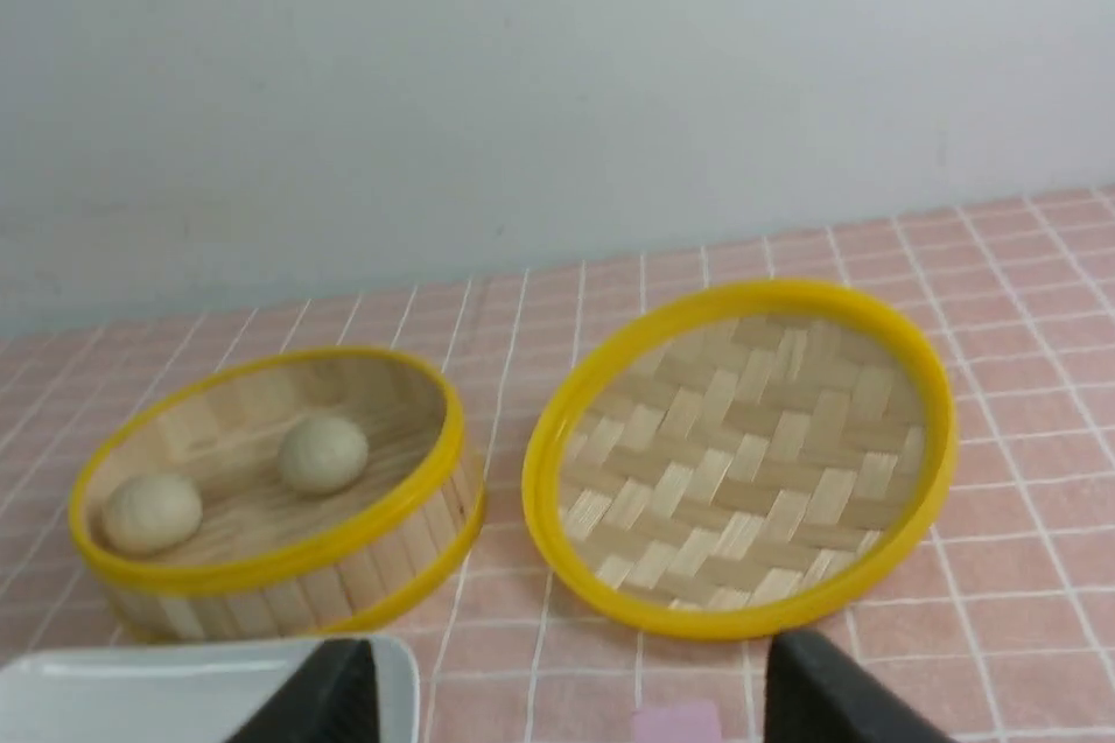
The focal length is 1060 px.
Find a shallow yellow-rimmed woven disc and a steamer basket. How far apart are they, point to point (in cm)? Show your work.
Shallow yellow-rimmed woven disc: pixel (742, 450), depth ~ 56.5 cm
Steamer basket: pixel (296, 563), depth ~ 51.2 cm
Difference in the image plane ~ 23.3 cm
Depth difference = 56.5 - 51.2 = 5.3 cm
Distance = sqrt(difference in the image plane**2 + depth difference**2) = sqrt(23.3**2 + 5.3**2) = 23.9 cm
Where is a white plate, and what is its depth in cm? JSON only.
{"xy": [89, 724], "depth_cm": 52.2}
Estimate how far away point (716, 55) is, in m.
0.76
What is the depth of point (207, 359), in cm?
84.5
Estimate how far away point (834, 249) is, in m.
0.79
